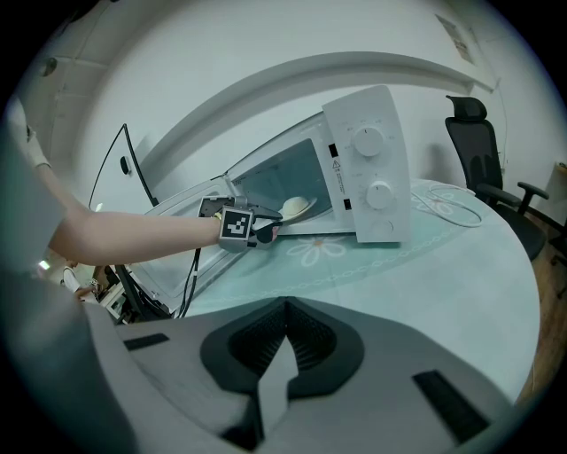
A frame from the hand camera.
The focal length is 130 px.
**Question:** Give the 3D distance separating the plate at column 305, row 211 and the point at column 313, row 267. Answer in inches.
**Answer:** Best guess: 6.8in.

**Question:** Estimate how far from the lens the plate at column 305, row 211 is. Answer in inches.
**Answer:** I'd say 15.0in.

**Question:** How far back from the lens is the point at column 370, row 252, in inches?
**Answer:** 9.0in.

